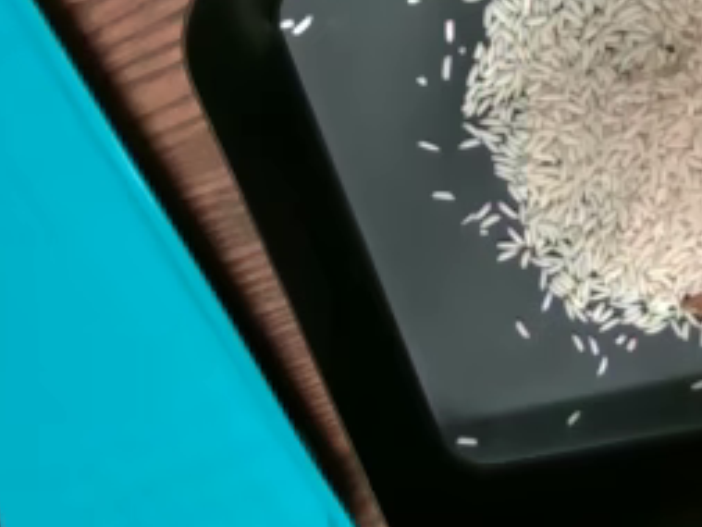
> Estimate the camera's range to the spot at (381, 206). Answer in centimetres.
26.4 centimetres
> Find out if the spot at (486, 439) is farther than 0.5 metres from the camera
No
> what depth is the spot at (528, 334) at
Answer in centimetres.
27.0 centimetres
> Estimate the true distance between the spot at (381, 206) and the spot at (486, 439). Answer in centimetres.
8.6 centimetres
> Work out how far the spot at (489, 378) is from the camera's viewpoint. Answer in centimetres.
28.1 centimetres
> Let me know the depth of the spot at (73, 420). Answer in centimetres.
32.9 centimetres
